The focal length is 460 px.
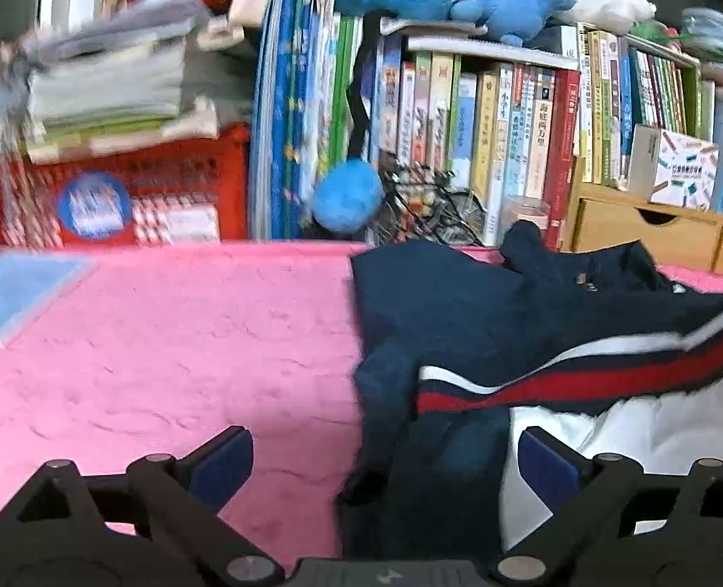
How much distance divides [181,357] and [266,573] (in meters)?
0.260

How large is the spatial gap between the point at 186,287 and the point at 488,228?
34.3 cm

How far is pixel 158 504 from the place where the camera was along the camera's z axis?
74 millimetres

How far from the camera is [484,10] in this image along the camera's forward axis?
441mm

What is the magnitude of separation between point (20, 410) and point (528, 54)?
564 millimetres

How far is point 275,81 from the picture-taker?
426 millimetres

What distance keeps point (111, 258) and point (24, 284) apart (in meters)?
0.104

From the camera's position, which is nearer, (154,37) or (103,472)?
(103,472)

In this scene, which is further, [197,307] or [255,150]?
[255,150]

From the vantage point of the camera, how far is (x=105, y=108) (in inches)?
14.51

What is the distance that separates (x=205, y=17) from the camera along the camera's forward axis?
38.7cm

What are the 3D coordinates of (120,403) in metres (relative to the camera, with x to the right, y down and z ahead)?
(-0.146, 0.063, 0.246)

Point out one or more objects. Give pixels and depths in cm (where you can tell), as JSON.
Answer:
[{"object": "red crate", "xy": [112, 194], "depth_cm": 44.8}, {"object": "pink cloth", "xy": [142, 354], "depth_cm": 29.4}, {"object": "navy jacket", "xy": [513, 324]}]

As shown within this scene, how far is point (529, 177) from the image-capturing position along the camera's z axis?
1.679 feet

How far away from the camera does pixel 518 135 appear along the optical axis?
1.620 feet

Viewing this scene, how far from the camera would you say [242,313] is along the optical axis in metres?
0.354

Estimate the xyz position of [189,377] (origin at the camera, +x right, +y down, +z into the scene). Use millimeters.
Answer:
(-109, 51, 276)

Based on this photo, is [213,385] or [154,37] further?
[154,37]
